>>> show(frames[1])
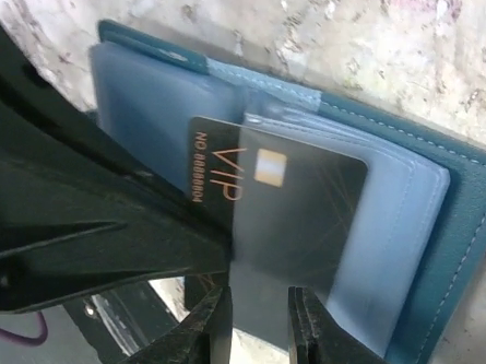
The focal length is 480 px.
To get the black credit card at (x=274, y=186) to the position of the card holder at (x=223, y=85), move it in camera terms 16 millimetres to the left, 32 millimetres up and 5 millimetres forward.
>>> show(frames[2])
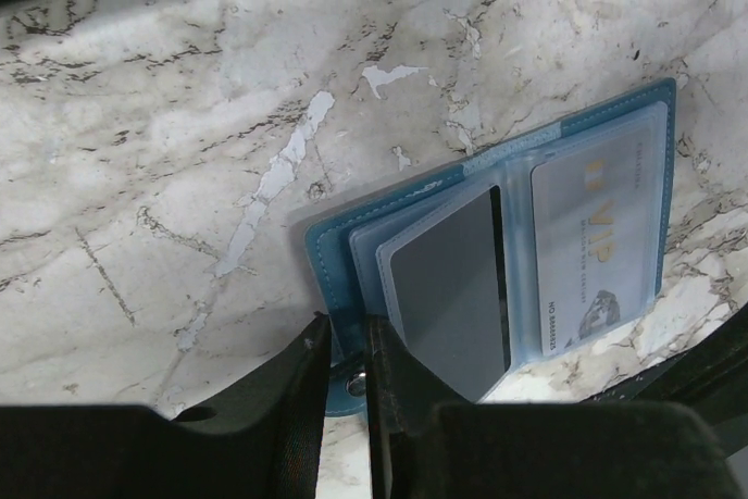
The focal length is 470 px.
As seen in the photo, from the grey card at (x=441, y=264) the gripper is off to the left.
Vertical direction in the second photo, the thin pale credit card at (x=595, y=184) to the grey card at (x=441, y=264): down.
